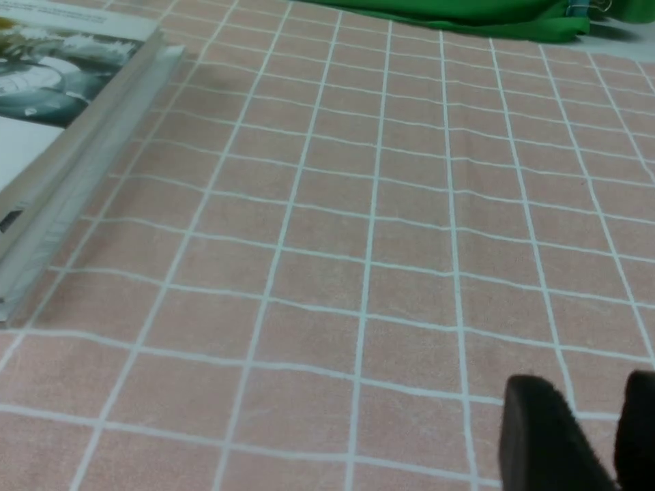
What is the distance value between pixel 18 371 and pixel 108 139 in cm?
19.2

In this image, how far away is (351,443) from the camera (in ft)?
0.89

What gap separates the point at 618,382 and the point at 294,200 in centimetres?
22.1

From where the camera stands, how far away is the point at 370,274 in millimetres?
357

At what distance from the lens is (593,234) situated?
0.41 m

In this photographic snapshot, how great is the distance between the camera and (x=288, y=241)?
1.226 feet

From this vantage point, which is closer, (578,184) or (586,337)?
(586,337)

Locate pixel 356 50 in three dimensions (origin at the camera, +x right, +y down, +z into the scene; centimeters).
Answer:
(2.8, -18.9, 60.3)

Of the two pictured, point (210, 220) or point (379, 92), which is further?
point (379, 92)

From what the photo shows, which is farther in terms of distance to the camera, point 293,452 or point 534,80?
point 534,80

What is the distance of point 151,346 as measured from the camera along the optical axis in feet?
0.99

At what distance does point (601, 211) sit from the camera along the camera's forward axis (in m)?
0.43

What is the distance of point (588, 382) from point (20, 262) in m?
0.30

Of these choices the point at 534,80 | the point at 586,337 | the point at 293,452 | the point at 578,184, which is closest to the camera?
the point at 293,452

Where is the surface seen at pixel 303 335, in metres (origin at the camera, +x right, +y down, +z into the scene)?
(-0.012, 0.046, 0.317)

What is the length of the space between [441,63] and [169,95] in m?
0.27

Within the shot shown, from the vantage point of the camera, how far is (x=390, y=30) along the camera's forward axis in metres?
0.66

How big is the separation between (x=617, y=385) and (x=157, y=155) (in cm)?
31.7

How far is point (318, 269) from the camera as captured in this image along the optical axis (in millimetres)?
356

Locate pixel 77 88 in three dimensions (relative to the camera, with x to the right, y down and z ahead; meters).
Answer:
(-0.159, -0.100, 0.408)

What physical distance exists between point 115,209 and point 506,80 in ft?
1.28

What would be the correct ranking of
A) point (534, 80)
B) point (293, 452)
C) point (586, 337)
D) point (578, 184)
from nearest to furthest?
point (293, 452), point (586, 337), point (578, 184), point (534, 80)

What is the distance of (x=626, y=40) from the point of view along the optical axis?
0.74m
